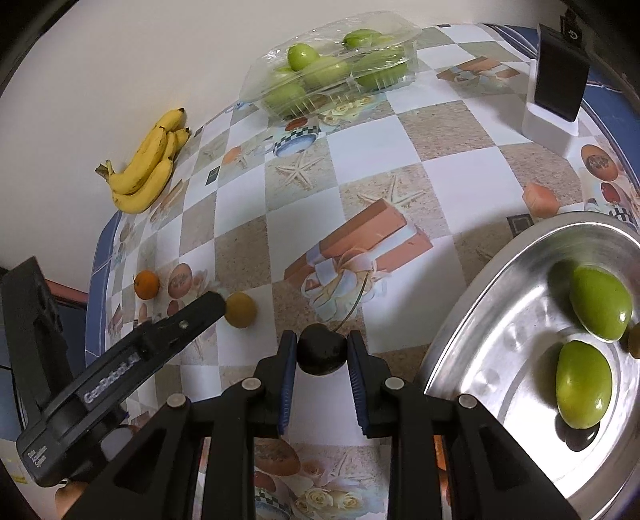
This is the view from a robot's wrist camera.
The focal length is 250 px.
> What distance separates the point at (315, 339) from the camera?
I'd estimate 120 mm.
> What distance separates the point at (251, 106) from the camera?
I'd estimate 281 mm.
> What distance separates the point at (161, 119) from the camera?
I'd estimate 286 mm.
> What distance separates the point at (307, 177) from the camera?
I'd estimate 195 mm.
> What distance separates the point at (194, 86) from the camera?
I'd estimate 266 mm.
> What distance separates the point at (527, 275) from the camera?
I'd estimate 99 mm.
